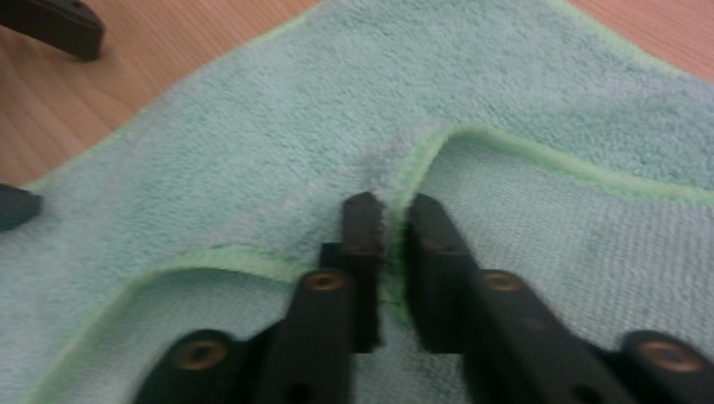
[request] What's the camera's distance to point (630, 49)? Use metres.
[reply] approximately 0.142 m
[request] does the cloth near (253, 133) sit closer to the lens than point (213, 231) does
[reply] no
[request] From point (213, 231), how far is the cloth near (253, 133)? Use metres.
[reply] approximately 0.039 m
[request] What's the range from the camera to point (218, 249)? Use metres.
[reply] approximately 0.100 m
